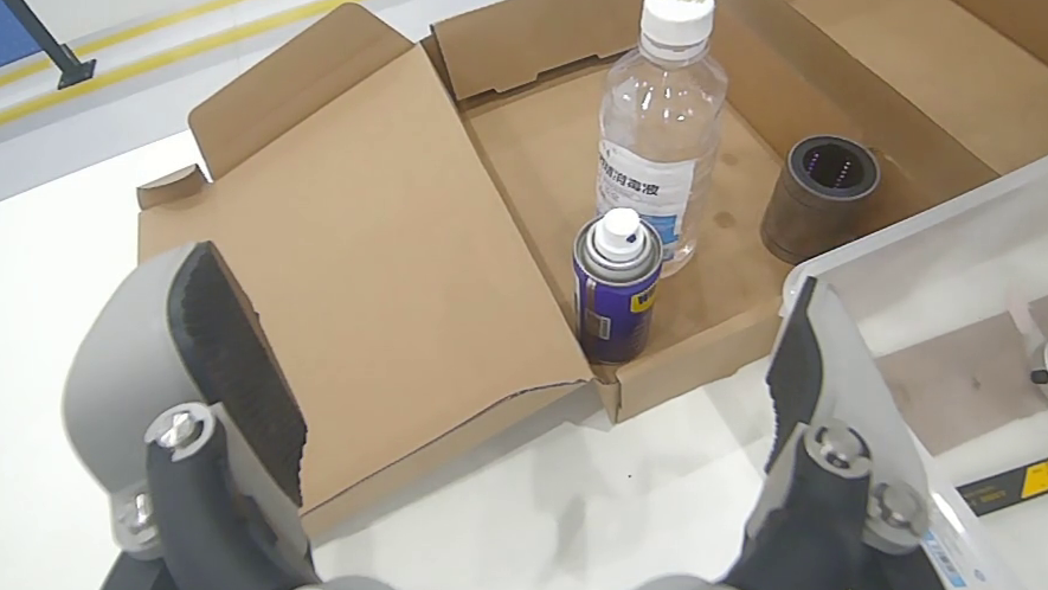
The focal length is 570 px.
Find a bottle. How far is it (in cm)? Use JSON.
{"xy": [664, 94], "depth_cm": 26.3}
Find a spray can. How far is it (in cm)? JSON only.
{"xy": [617, 254], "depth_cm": 26.5}
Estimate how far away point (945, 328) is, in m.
0.33
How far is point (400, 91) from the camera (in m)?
0.42
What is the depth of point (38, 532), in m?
0.33
